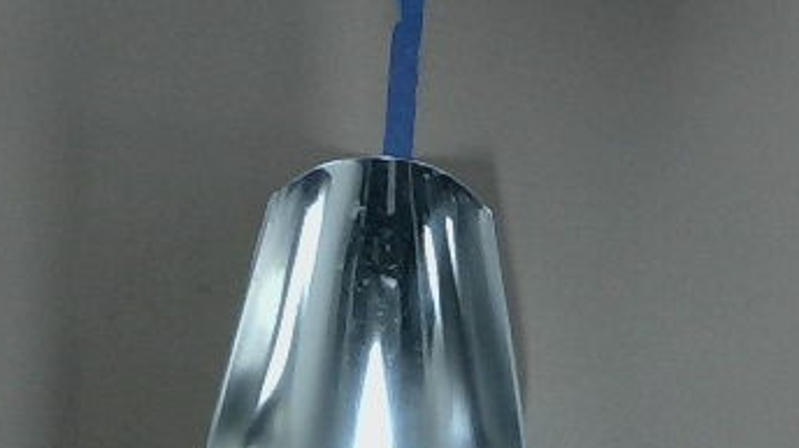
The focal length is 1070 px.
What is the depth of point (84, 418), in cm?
37.2
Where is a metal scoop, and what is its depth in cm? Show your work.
Location: (365, 439)
Edges: (212, 431), (521, 431)
Size in pixels = 521 - 212 = 309 px
Actual size ≈ 9.7 cm
Depth = focal length * actual size / size in pixels = 1070 * 9.7 / 309 = 33.6 cm
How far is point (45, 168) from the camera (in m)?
0.369
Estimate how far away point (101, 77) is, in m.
0.367
